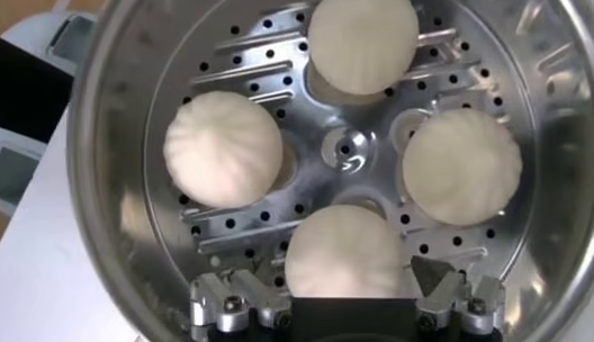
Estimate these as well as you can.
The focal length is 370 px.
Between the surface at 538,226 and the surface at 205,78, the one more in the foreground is the surface at 538,226.
